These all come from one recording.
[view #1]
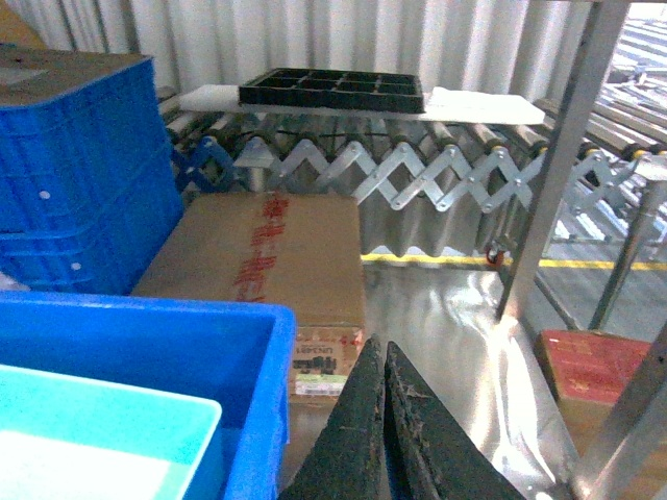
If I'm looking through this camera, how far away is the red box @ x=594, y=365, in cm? The depth is 92 cm.
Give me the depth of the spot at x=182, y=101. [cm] Around 115 cm.
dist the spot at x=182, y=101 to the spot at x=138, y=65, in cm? Best guess: 43 cm.
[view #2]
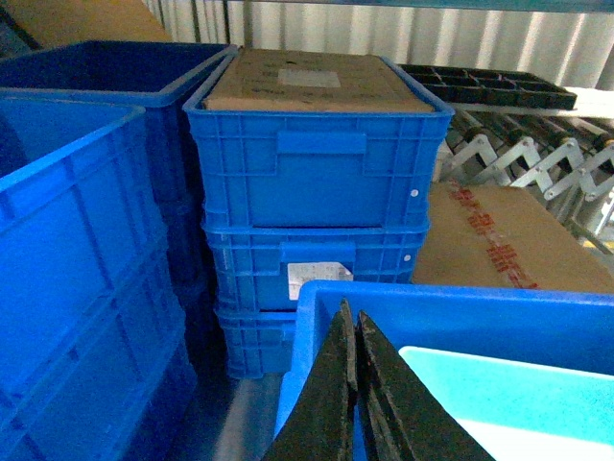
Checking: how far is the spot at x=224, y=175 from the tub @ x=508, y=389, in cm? ~41 cm
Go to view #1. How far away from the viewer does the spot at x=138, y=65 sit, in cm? It's about 73 cm away.
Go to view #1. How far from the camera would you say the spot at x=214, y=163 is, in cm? It's roughly 104 cm from the lens.
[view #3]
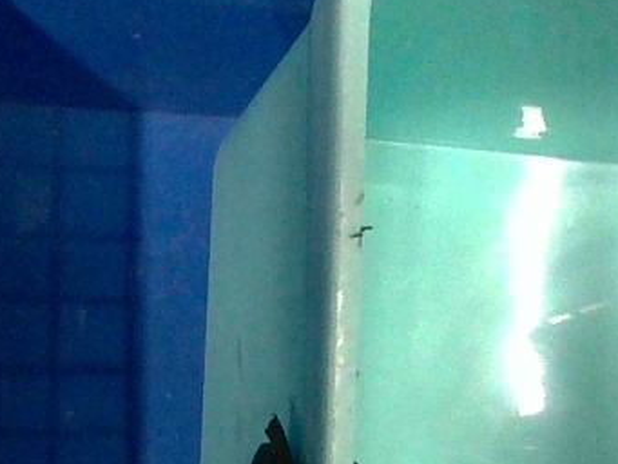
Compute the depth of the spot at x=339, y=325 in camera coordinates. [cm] It's roughly 8 cm from the lens.
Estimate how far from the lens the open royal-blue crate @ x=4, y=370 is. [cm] The depth is 31 cm.
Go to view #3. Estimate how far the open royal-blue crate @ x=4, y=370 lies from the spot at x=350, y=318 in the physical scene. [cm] Estimated: 28 cm.
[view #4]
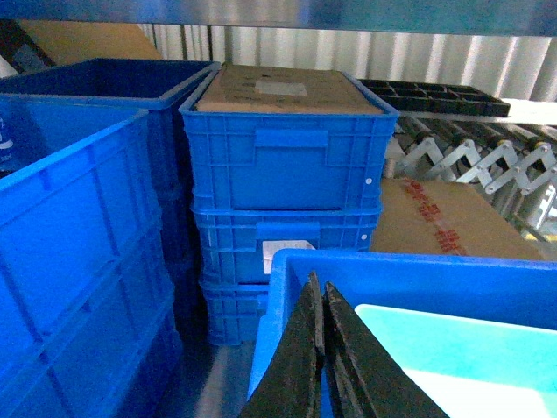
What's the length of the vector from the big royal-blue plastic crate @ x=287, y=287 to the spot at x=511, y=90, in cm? ~158 cm
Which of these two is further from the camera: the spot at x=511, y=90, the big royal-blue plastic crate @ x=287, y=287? The spot at x=511, y=90.
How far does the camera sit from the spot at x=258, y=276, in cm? Looks like 64 cm.
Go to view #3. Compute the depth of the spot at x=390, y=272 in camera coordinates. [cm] Roughly 18 cm from the viewpoint.
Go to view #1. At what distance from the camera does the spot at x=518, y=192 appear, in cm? Maybe 101 cm.
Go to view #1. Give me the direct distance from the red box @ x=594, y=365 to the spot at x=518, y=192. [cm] About 43 cm, straight-line.
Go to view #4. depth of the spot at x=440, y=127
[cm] That's 110 cm.
